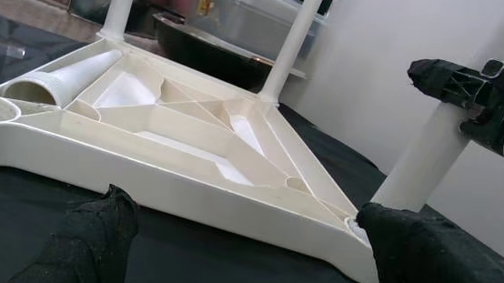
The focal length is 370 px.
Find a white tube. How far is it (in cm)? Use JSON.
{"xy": [434, 151], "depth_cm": 27.4}
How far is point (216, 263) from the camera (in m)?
0.221
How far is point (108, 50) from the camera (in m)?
0.495
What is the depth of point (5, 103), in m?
0.214
